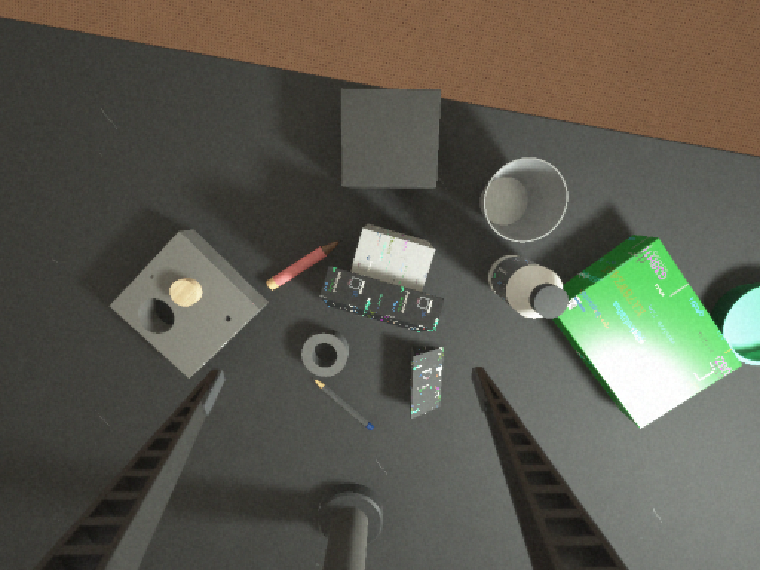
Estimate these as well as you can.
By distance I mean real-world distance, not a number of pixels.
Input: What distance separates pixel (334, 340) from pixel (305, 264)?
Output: 98 mm.
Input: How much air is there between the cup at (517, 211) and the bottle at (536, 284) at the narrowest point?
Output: 23 mm.
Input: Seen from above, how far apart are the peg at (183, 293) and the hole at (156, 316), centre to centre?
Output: 53 mm.
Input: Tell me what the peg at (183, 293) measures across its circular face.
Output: 31 mm.
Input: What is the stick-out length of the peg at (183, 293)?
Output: 12 mm.
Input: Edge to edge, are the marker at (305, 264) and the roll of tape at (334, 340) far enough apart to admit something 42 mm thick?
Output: Yes.
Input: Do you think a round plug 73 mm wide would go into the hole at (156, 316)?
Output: No.
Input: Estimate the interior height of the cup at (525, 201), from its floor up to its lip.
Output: 70 mm.
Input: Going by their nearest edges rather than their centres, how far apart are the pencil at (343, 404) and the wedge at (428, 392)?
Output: 55 mm.
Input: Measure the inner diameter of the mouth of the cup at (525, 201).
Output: 78 mm.
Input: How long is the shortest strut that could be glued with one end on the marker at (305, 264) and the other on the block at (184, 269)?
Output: 18 mm.
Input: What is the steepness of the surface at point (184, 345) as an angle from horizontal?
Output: 0 deg.
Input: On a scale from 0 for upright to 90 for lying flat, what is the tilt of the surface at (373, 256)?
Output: 90 deg.
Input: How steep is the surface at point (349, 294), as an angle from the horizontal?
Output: 20 deg.
